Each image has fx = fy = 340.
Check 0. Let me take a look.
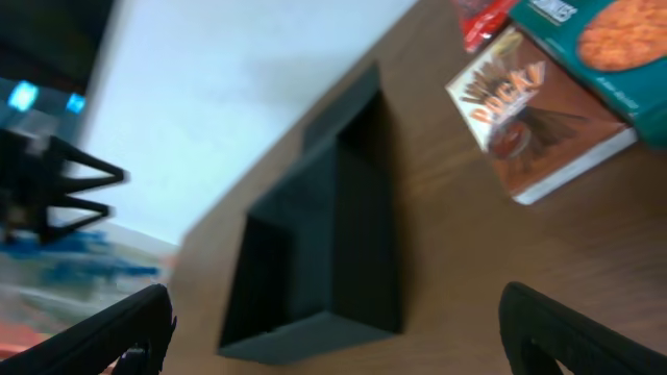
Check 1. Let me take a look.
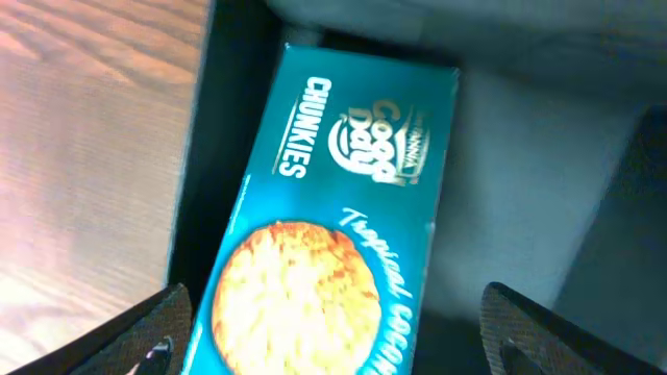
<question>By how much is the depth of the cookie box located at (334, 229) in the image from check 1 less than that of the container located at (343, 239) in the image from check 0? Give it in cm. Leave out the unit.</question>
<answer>15.6</answer>
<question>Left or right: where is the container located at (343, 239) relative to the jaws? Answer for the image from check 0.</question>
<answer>right</answer>
